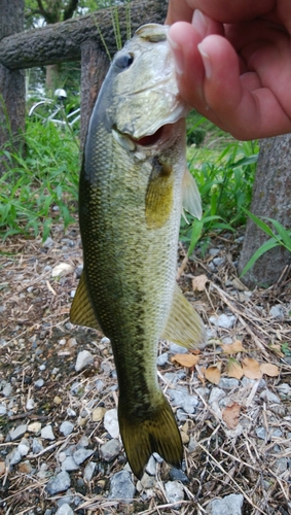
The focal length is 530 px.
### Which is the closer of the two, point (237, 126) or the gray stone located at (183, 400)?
Point (237, 126)

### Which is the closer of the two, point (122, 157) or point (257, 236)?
Point (122, 157)

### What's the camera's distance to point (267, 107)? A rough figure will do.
44 centimeters

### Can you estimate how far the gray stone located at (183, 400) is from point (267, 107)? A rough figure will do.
37 centimeters

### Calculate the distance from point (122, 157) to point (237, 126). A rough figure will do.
10 centimeters

